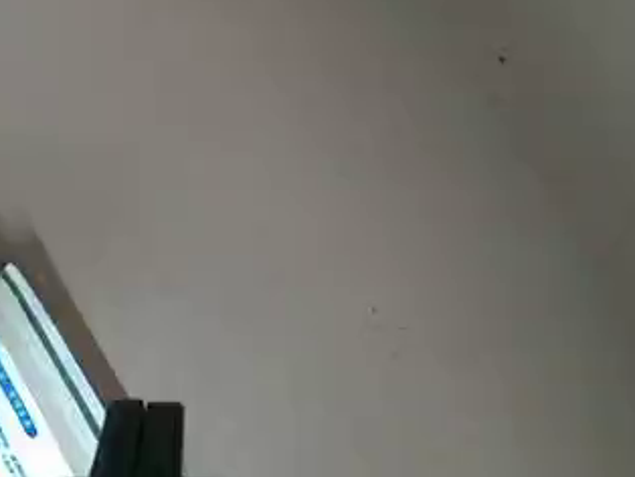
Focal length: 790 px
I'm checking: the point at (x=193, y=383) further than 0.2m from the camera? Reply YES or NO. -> YES
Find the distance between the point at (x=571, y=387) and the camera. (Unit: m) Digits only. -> 0.46
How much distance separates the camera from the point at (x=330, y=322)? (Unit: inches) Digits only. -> 18
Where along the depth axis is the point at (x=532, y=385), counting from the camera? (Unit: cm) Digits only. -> 46
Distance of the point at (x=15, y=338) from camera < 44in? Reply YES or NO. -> YES
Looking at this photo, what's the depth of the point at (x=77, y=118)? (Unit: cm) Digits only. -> 45
